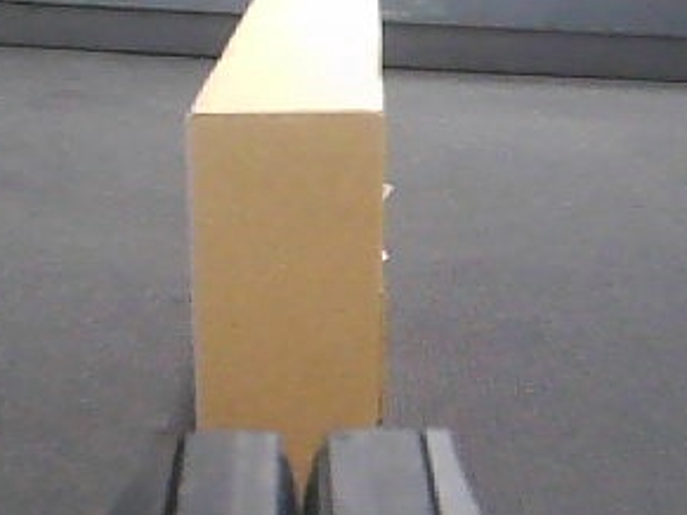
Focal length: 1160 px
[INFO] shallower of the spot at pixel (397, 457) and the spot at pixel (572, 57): the spot at pixel (397, 457)
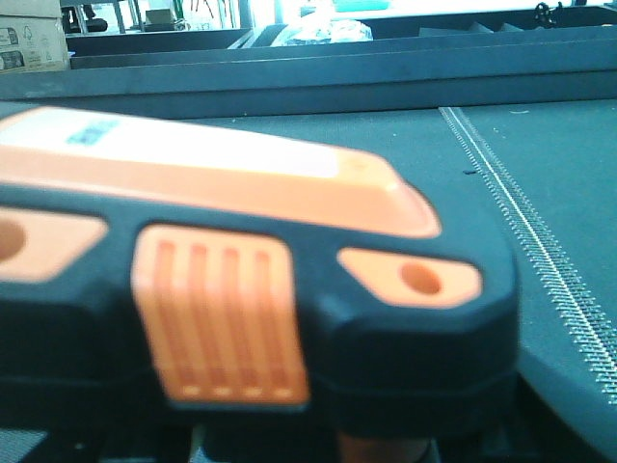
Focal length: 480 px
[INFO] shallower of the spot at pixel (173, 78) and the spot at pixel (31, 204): the spot at pixel (31, 204)
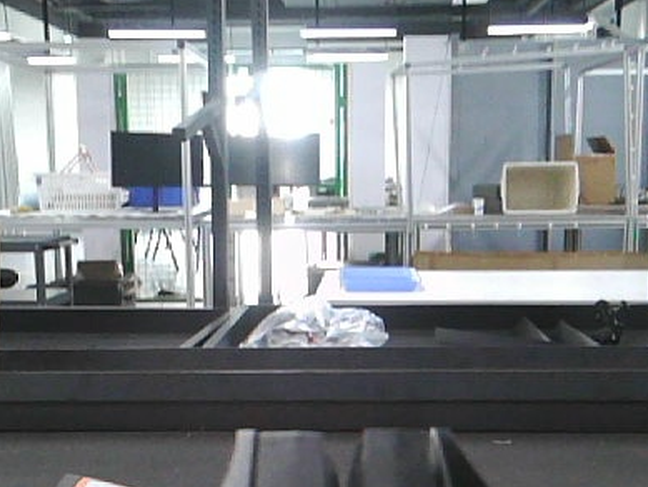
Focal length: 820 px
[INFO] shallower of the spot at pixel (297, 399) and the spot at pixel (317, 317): the spot at pixel (297, 399)
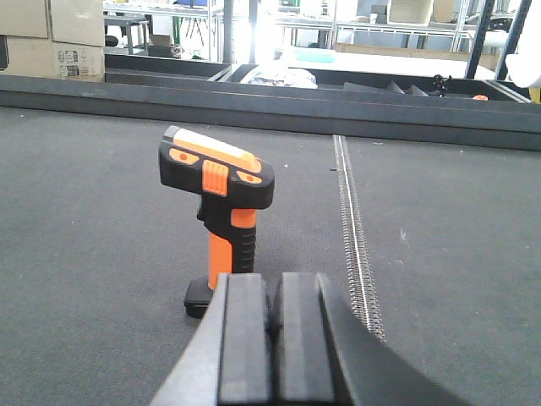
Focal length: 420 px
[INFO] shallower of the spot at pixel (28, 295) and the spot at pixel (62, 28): the spot at pixel (28, 295)
